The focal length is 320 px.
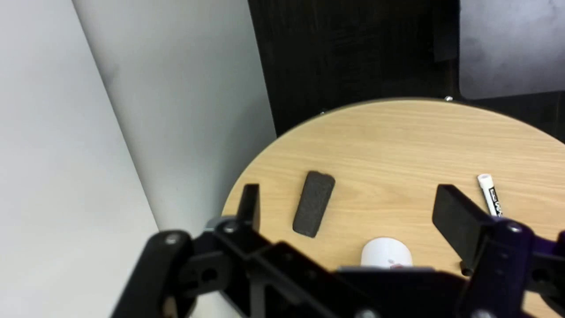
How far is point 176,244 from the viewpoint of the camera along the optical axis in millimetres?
103

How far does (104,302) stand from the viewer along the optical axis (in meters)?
0.467

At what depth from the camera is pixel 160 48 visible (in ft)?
2.124

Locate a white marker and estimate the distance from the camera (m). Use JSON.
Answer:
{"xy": [489, 194], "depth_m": 0.511}

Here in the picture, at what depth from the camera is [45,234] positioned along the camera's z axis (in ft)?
1.286

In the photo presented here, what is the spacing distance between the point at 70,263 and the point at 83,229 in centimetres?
4.6

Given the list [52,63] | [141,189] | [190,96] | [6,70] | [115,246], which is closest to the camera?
[6,70]

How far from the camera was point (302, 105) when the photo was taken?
1302 millimetres

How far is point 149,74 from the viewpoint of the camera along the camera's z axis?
1.989ft

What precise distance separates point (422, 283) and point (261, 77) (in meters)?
1.223

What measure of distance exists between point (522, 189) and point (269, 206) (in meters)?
0.427

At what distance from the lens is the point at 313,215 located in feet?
1.931

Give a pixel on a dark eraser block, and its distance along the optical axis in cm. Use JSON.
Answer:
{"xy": [313, 204], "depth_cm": 57.9}

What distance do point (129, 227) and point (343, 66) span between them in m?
0.956

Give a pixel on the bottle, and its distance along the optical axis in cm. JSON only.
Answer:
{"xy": [386, 252], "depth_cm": 56.2}

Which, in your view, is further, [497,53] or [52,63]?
[497,53]

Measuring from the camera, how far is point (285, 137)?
1.901 feet

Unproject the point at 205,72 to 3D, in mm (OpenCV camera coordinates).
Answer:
(-199, -221, 816)

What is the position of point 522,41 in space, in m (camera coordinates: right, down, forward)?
(0.318, -0.159, 0.434)

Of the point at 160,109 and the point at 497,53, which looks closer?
the point at 497,53
